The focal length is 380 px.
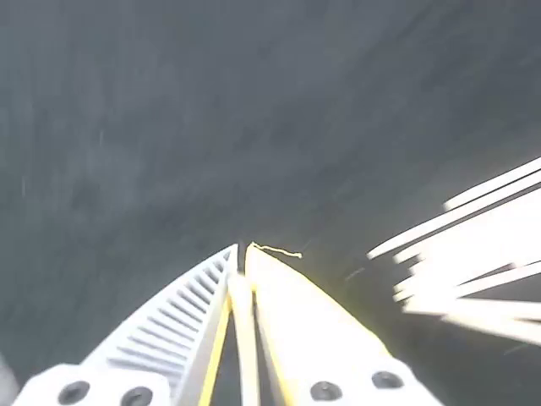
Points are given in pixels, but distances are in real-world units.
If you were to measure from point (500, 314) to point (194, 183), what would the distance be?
0.645ft

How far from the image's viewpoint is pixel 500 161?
0.745 ft

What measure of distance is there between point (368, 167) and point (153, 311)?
0.163 meters

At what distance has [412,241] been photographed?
0.228 metres

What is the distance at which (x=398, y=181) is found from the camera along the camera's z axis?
0.742 ft

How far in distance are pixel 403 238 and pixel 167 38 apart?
18.0cm

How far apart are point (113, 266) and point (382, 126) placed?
17.6 cm

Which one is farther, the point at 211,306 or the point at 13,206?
the point at 13,206

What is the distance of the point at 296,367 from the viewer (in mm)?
80

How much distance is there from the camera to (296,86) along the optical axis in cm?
22.4

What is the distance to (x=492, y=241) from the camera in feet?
0.745

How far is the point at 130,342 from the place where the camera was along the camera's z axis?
0.087 meters

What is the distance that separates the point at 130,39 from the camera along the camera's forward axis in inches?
8.72

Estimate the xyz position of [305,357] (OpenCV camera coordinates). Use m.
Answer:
(0.009, 0.034, 0.082)

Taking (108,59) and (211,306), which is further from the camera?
(108,59)

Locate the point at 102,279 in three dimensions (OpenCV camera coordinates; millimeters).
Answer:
(-92, 47, 224)

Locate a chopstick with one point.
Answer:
(241,309)

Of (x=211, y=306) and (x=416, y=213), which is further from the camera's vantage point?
(x=416, y=213)
